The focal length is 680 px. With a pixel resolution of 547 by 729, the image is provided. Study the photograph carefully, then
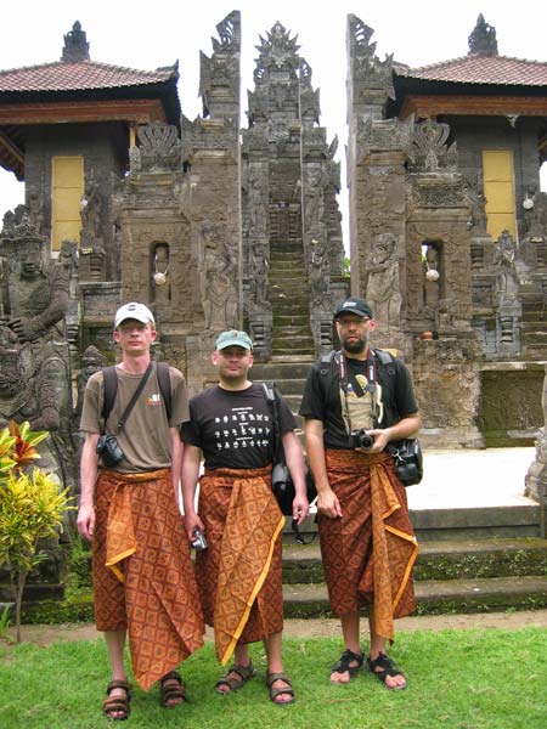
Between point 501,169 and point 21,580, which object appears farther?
point 501,169

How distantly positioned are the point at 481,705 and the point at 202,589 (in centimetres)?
124

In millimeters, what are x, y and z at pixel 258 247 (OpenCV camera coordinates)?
(-297, -2290, 13195)

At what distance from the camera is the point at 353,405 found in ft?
9.93

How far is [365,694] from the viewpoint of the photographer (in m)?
2.83

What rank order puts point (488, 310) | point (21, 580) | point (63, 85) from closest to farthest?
1. point (21, 580)
2. point (488, 310)
3. point (63, 85)

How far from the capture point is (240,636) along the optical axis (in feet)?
9.09

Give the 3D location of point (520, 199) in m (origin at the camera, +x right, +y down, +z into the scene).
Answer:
(7.51, -5.00, 20.52)

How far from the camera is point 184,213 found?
1120cm

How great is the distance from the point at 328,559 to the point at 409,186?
9.25 meters

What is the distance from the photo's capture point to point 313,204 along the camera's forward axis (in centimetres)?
1545

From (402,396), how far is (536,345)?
11292 millimetres

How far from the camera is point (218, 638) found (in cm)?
279

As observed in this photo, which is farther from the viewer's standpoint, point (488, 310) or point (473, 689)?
point (488, 310)

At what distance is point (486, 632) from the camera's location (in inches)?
137

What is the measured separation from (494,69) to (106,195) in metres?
12.5

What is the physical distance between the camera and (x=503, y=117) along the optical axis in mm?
20797

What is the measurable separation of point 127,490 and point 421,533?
2269 mm

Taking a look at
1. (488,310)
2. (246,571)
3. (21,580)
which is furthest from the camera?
(488,310)

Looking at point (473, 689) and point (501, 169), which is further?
point (501, 169)

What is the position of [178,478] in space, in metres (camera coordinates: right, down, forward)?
(-0.42, 0.50, 2.95)

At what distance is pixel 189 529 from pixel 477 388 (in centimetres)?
627

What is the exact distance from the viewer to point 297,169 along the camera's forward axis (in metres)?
19.0
